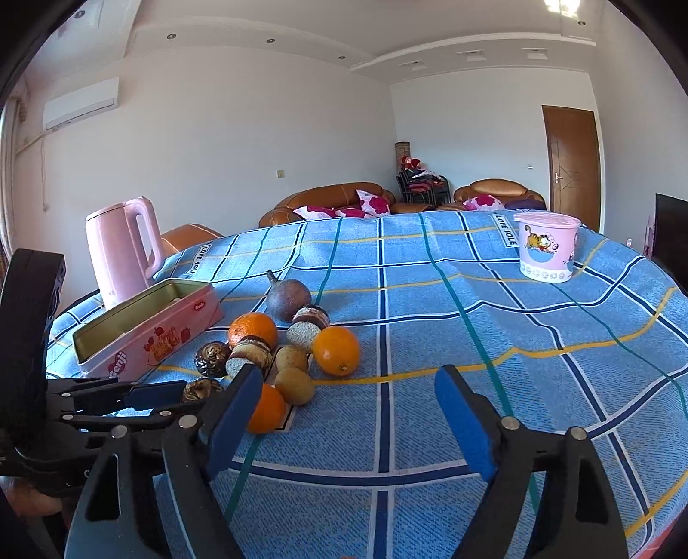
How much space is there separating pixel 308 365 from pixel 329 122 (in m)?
3.639

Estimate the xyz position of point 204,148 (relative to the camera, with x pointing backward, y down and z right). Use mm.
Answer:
(-1962, -1413, -1357)

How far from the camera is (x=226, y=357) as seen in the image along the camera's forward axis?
20.6cm

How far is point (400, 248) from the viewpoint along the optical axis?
425mm

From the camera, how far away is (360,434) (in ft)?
0.461

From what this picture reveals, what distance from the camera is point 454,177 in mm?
3665

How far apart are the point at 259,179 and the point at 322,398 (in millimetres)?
2808

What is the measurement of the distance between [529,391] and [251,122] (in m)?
3.046

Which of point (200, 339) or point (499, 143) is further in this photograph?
point (499, 143)

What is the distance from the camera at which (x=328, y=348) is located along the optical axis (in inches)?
7.28

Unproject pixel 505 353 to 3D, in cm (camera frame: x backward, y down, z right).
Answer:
(-16.8, 4.3, 11.8)

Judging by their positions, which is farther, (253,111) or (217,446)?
(253,111)

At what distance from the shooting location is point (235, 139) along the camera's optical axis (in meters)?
2.167

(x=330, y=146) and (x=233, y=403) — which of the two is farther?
(x=330, y=146)

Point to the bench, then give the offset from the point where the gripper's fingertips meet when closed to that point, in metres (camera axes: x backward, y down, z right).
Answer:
[538, 387], offset (-0.003, 0.024, 0.124)

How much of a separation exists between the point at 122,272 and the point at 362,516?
0.558 metres

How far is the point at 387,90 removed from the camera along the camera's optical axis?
11.821 feet

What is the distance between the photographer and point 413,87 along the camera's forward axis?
11.101ft
